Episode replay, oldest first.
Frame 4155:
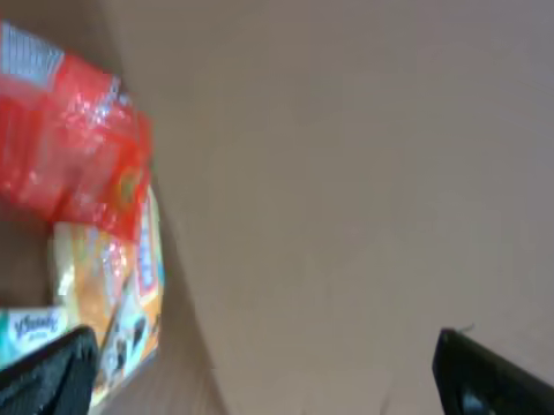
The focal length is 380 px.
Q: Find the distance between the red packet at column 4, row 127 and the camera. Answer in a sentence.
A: The red packet at column 4, row 127 is at a depth of 18.1 centimeters.
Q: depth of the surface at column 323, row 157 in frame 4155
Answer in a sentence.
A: The surface at column 323, row 157 in frame 4155 has a depth from the camera of 40.6 centimeters.
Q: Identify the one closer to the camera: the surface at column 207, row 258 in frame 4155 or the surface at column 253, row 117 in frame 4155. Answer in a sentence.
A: Of the surface at column 207, row 258 in frame 4155 and the surface at column 253, row 117 in frame 4155, nearest the camera position is the surface at column 253, row 117 in frame 4155.
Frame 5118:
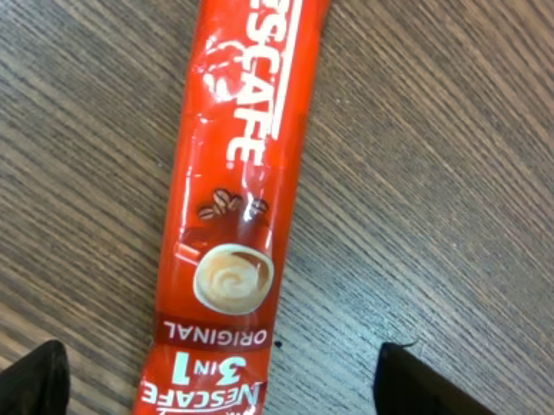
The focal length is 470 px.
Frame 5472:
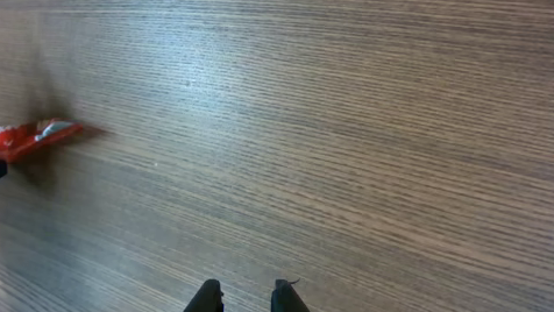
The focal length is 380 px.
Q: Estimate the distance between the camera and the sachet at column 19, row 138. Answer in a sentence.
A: Seen from the camera, the sachet at column 19, row 138 lies at a depth of 27.4 centimeters.
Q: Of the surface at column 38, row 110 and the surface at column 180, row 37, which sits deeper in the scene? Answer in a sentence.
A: Of the surface at column 38, row 110 and the surface at column 180, row 37, the more remote from the camera is the surface at column 38, row 110.
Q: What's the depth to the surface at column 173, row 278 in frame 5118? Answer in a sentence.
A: Seen from the camera, the surface at column 173, row 278 in frame 5118 lies at a depth of 10.1 centimeters.
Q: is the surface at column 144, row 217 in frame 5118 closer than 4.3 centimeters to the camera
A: no
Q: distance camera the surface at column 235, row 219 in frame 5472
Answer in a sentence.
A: The camera is separated from the surface at column 235, row 219 in frame 5472 by 23.5 centimeters.
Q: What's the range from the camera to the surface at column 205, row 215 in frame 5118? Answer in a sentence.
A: The distance between the camera and the surface at column 205, row 215 in frame 5118 comes out to 9.9 centimeters.
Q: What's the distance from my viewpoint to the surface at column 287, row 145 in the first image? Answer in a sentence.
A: The distance from the camera to the surface at column 287, row 145 in the first image is 40.5 centimeters.
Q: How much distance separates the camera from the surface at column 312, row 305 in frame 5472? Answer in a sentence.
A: The surface at column 312, row 305 in frame 5472 appears at a camera distance of 22.0 centimeters.
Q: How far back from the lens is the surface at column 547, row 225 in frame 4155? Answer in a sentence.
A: The surface at column 547, row 225 in frame 4155 sits 41.1 centimeters from the camera.
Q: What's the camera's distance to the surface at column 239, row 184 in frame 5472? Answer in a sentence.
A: The camera sees the surface at column 239, row 184 in frame 5472 at a depth of 23.3 centimeters.
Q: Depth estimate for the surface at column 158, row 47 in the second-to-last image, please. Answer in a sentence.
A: The camera sees the surface at column 158, row 47 in the second-to-last image at a depth of 9.9 centimeters.
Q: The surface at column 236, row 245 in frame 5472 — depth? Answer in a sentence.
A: The camera is separated from the surface at column 236, row 245 in frame 5472 by 23.5 centimeters.
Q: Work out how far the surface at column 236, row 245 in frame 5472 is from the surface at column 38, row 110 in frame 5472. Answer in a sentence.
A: The straight-line distance between the surface at column 236, row 245 in frame 5472 and the surface at column 38, row 110 in frame 5472 is 20.2 centimeters.
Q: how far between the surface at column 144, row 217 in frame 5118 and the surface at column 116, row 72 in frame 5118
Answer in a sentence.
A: The real-world distance between the surface at column 144, row 217 in frame 5118 and the surface at column 116, row 72 in frame 5118 is approximately 3.3 centimeters.
